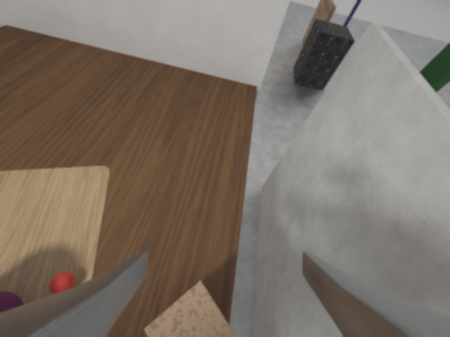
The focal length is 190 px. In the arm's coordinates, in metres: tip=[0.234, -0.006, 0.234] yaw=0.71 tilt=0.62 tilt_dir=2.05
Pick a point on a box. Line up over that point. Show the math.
Box: pixel (191, 317)
Where the gripper would land, going straight down: (203, 282)
Offset right in the picture ≈ -0.015 m
Offset up in the picture ≈ -0.033 m
Picture right, in the arm's axes = (cos(yaw), sin(yaw)) = (cos(0.71), sin(0.71)) = (0.758, 0.652)
Picture up, in the arm's axes = (-sin(yaw), cos(yaw)) = (-0.652, 0.758)
Move = offset right * picture right + offset up * picture up = -0.015 * (0.758, 0.652) + (-0.033) * (-0.652, 0.758) = (0.010, -0.035) m
Target = tip + move = (0.234, -0.006) + (0.010, -0.035) = (0.244, -0.041) m
Distance to move = sqrt(0.010^2 + (-0.035)^2) = 0.036 m
Lined up to begin with (within 0.02 m)? 0.036 >= 0.02, so no
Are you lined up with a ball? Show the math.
Ball: pixel (61, 282)
Where the gripper would land, going straight down: (203, 282)
Offset right in the picture ≈ -0.175 m
Offset up in the picture ≈ -0.003 m
Picture right, in the arm's axes = (cos(yaw), sin(yaw)) = (cos(0.71), sin(0.71)) = (0.758, 0.652)
Picture up, in the arm's axes = (-sin(yaw), cos(yaw)) = (-0.652, 0.758)
Move = offset right * picture right + offset up * picture up = -0.175 * (0.758, 0.652) + (-0.003) * (-0.652, 0.758) = (-0.131, -0.116) m
Target = tip + move = (0.234, -0.006) + (-0.131, -0.116) = (0.103, -0.122) m
Distance to move = sqrt((-0.131)^2 + (-0.116)^2) = 0.175 m
Lined up (within 0.02 m)? 0.175 >= 0.02, so no
